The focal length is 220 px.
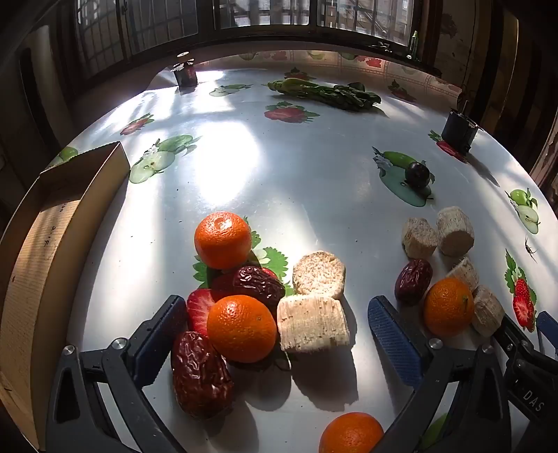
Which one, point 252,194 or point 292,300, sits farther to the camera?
point 252,194

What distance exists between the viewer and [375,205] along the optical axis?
157 mm

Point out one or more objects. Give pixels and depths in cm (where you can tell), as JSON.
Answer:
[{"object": "halved red strawberry", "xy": [200, 314], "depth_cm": 10.8}, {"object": "round orange mandarin", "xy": [241, 328], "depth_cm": 8.2}, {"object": "wrinkled red date", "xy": [201, 375], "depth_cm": 6.8}, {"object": "table", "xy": [227, 164], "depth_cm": 18.7}, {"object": "brown cardboard box", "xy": [42, 244]}]

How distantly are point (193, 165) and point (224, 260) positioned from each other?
0.405 feet

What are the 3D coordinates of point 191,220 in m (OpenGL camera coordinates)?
(-0.063, 0.010, -0.147)

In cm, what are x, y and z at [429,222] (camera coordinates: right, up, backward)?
(12.7, 1.0, -14.8)

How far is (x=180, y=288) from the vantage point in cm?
11.7

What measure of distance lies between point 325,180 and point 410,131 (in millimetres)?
216

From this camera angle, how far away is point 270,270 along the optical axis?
12.4 centimetres

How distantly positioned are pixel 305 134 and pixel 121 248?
0.214 m

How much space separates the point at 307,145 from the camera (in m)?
0.206

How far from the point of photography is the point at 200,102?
310 millimetres

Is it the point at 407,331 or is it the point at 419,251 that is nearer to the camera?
the point at 407,331

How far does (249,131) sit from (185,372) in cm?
23.5

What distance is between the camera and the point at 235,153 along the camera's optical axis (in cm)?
19.8

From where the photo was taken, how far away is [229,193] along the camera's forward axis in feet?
0.535

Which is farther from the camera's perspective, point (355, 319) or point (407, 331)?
point (355, 319)

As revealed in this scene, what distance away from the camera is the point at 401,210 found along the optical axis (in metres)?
0.154
